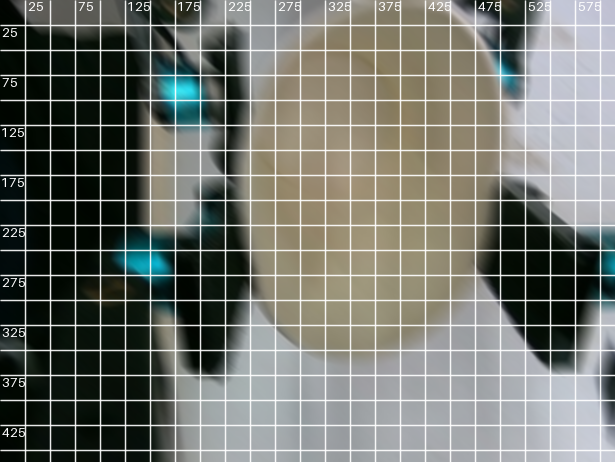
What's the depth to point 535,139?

21 cm

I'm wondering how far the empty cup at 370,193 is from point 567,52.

18 cm

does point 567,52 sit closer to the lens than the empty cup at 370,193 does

nope

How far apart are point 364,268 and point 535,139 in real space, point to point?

15 cm

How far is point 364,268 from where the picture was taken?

11 cm

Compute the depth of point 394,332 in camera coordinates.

10 cm

